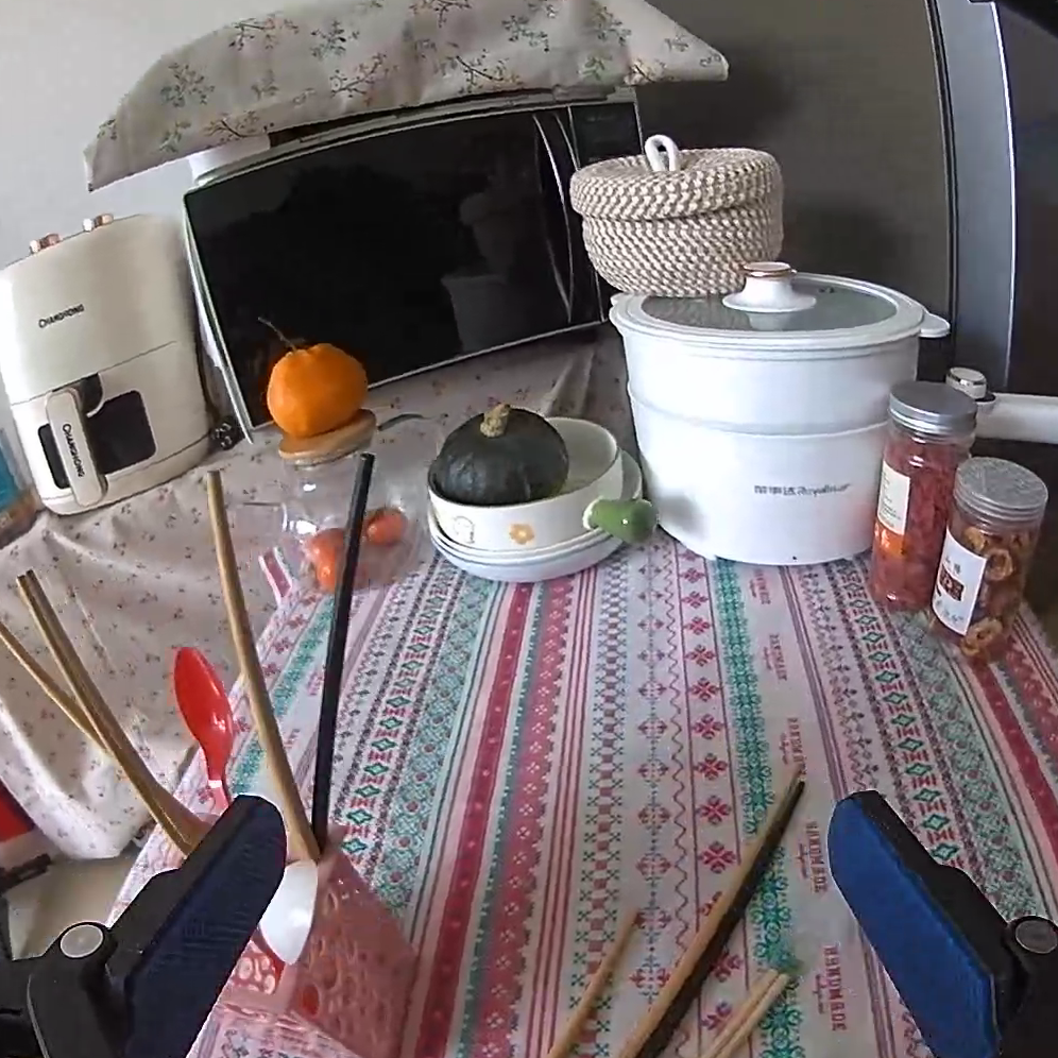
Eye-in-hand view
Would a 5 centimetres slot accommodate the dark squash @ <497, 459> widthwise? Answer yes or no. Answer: No
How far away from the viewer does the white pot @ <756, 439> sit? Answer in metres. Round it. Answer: ~0.38 metres
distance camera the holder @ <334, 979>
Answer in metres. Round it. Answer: ~0.20 metres
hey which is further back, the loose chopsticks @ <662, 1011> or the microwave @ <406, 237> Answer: The microwave
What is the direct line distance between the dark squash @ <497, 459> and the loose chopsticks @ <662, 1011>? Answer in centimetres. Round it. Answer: ~36 centimetres
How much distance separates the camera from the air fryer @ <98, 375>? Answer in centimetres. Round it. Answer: ~49 centimetres
